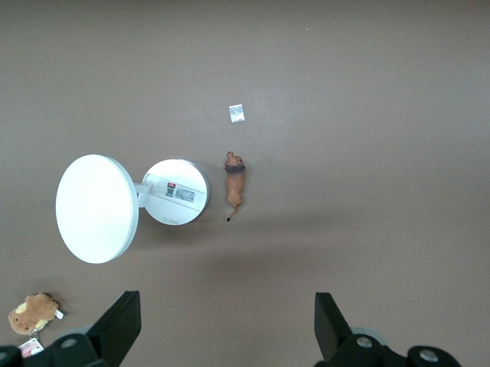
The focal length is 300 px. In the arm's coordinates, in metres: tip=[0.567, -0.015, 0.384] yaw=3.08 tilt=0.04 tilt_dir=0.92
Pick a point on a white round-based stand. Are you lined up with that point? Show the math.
White round-based stand: pixel (99, 200)
Spot straight below the gripper: (246, 195)
Error right in the picture ≈ -0.146 m
Error up in the picture ≈ 0.033 m
Picture right, in the arm's axes = (cos(yaw), sin(yaw)) = (cos(3.08), sin(3.08)) = (-0.998, 0.062)
Picture up, in the arm's axes = (-sin(yaw), cos(yaw)) = (-0.062, -0.998)
Move = error right × picture right + error up × picture up = -0.146 × (-0.998, 0.062) + 0.033 × (-0.062, -0.998) = (0.144, -0.042) m
Goal = tip + move = (0.567, -0.015) + (0.144, -0.042) = (0.711, -0.057) m
Length of the move = √(0.144² + (-0.042)²) = 0.150 m
Lined up (within 0.02 m)? 0.150 ≥ 0.02, so no
